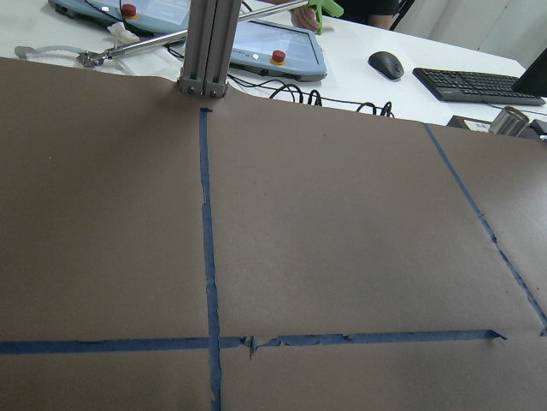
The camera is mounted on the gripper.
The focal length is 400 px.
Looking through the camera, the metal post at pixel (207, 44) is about 52.8 cm away.
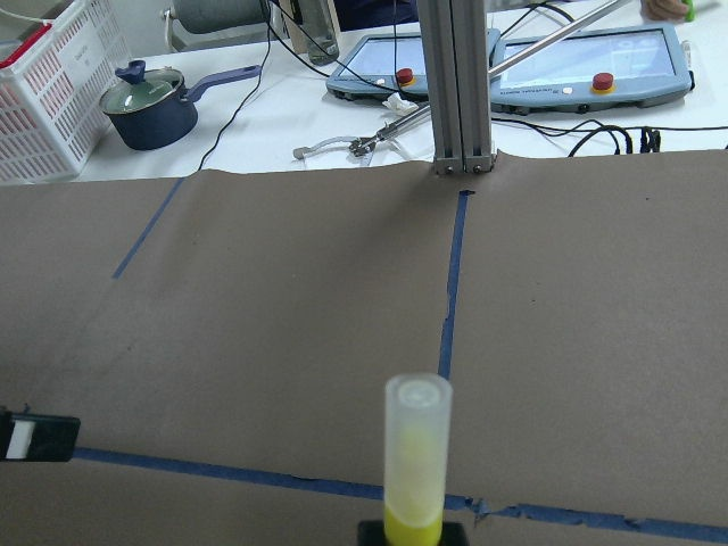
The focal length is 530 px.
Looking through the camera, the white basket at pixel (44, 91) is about 92.6 cm away.
